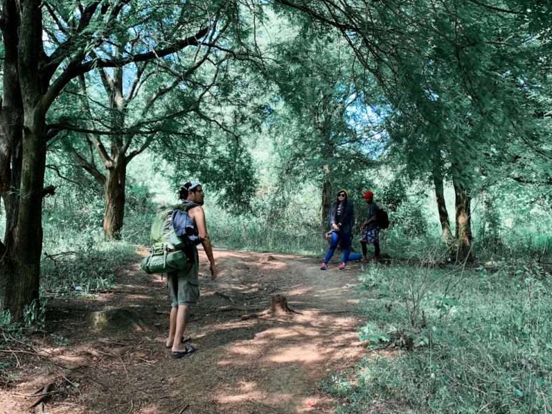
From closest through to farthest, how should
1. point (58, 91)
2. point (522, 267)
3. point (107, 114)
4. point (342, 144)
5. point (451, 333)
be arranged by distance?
point (451, 333), point (58, 91), point (522, 267), point (107, 114), point (342, 144)

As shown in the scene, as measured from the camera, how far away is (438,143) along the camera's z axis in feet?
13.8

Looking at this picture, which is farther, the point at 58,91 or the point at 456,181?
the point at 58,91

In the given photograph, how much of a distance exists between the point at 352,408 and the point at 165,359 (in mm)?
2447

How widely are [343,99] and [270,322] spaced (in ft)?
25.3

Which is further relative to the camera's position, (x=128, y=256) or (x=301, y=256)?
(x=301, y=256)

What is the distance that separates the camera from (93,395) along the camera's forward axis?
4.05 meters

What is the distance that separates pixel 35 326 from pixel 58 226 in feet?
37.2

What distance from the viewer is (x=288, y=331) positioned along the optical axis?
5805 millimetres

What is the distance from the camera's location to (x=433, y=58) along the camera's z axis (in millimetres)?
4524

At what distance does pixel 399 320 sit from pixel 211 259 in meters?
2.49

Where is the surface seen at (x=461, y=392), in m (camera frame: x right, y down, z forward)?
(1.47, 1.47, 3.36)

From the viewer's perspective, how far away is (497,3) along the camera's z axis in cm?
499

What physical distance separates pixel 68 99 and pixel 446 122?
26.8ft

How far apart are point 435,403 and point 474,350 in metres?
1.26

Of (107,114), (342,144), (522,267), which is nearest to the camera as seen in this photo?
(522,267)

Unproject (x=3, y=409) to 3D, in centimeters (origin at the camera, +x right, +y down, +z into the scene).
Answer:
(-237, 176, 361)

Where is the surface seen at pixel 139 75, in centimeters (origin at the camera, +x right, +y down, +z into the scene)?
(-405, -389, 1283)

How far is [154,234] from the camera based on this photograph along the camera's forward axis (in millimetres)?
5120

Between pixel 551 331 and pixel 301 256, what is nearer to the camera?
pixel 551 331

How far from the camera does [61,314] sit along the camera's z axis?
610 centimetres

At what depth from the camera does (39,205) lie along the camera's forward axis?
19.2ft

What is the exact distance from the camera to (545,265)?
380 inches
